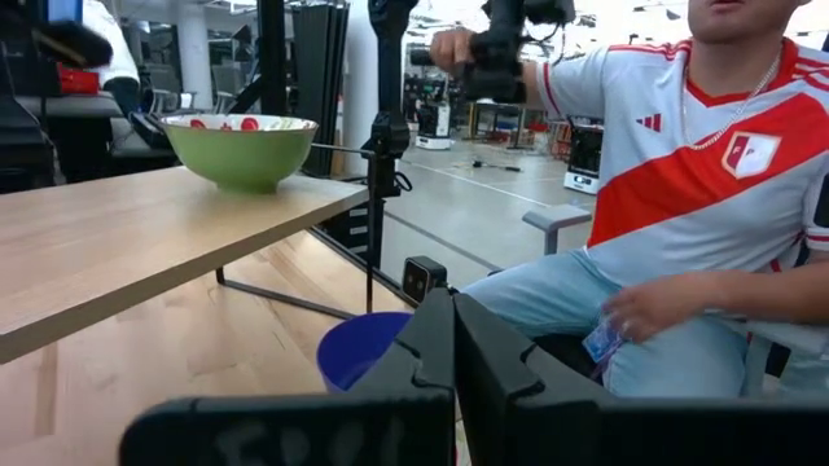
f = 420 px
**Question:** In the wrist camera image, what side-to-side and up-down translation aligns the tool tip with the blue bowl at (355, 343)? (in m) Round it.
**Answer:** left by 0.06 / down by 0.14

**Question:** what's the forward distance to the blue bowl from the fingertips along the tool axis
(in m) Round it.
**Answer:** 0.20

